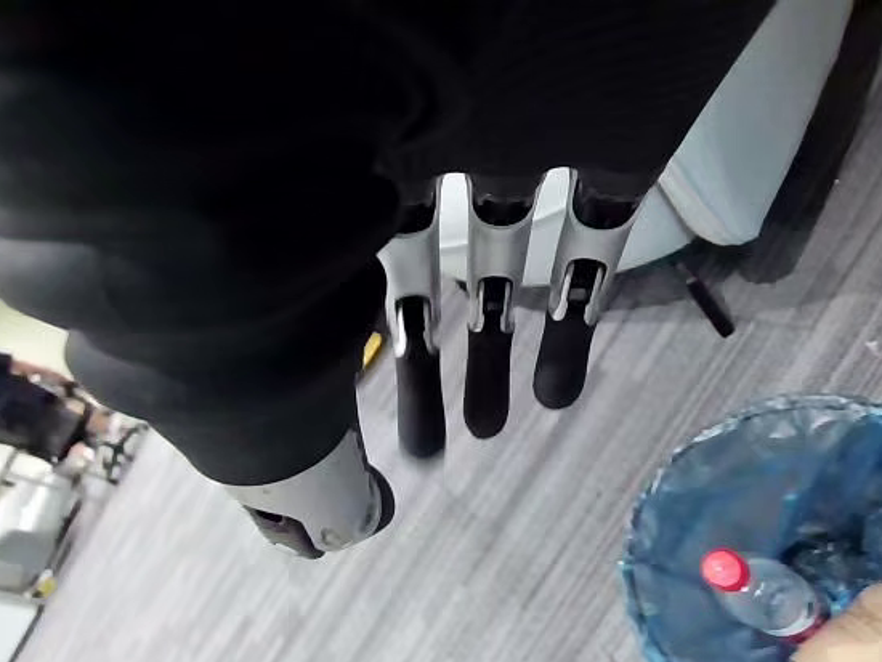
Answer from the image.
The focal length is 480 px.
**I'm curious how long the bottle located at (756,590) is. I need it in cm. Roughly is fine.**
I make the bottle located at (756,590) about 10 centimeters.

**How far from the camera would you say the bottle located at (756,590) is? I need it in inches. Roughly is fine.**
It's 16 inches away.

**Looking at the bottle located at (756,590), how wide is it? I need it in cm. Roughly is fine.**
Around 6 centimeters, I'd say.

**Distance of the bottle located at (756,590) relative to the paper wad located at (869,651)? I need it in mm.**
Approximately 77 millimeters.

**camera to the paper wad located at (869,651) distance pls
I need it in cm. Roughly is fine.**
Looks like 34 centimeters.

